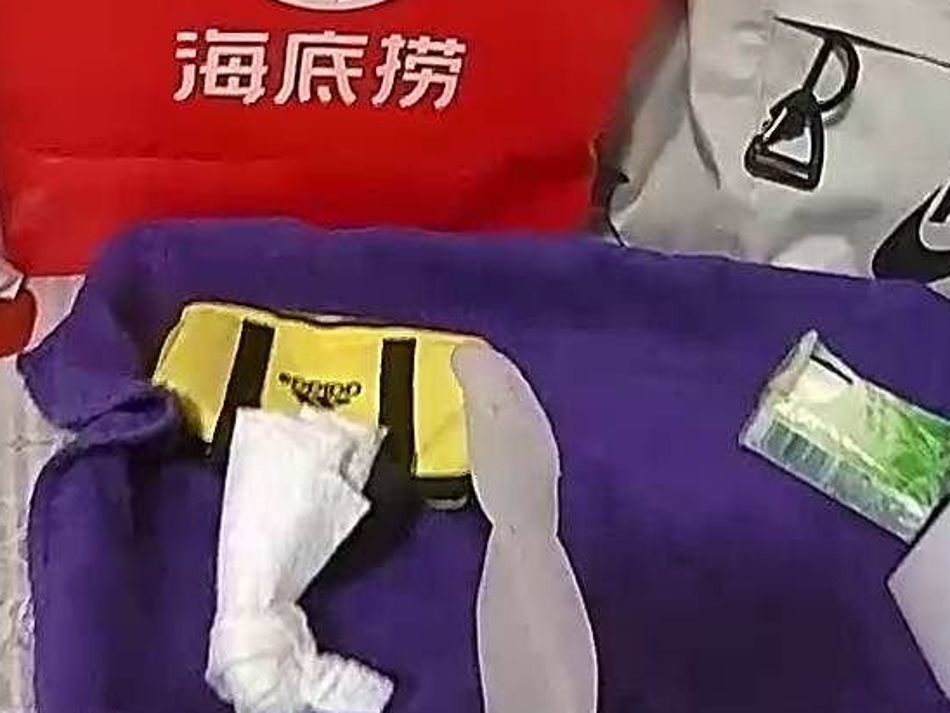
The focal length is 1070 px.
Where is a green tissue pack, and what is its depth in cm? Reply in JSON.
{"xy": [850, 438], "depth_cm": 37.2}
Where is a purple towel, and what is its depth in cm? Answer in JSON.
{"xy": [694, 542], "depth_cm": 35.4}
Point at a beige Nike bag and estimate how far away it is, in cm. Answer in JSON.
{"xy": [936, 125], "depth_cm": 40.8}
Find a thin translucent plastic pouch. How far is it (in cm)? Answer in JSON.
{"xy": [533, 559], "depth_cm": 16.1}
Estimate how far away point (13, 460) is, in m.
0.305
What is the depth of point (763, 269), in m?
0.416
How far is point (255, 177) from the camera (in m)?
0.349
